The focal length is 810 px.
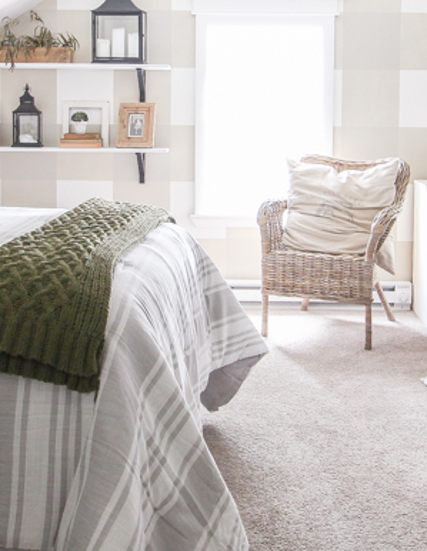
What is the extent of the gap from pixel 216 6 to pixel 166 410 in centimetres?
376

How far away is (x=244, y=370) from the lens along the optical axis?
9.76 ft

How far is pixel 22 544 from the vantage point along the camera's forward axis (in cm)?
166

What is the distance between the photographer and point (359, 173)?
4.60 meters

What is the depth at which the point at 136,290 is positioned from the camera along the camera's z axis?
192 cm

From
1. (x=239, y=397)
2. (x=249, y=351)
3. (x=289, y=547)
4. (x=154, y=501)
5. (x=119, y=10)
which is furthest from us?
(x=119, y=10)

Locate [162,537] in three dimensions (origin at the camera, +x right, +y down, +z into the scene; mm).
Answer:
(-103, 520, 1686)

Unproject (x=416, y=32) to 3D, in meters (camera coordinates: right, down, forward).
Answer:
(1.28, -1.54, 4.94)

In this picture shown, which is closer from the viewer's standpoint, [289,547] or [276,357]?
[289,547]

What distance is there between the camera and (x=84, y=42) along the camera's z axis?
16.4 feet

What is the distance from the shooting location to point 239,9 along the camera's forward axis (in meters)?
4.93

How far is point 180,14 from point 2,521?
3.93 meters

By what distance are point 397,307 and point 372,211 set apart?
873 mm

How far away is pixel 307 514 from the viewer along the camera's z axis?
2.48m

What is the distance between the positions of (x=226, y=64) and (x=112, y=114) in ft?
2.61

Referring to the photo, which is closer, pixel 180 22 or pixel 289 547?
pixel 289 547

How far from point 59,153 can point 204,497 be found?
377 centimetres

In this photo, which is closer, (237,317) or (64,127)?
(237,317)

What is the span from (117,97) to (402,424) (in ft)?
9.33

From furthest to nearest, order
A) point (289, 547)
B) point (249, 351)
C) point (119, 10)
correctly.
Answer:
point (119, 10) → point (249, 351) → point (289, 547)

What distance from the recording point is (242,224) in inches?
203

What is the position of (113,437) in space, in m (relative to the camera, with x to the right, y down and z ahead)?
(-0.19, 0.31, 1.62)

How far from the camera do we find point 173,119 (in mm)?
5077
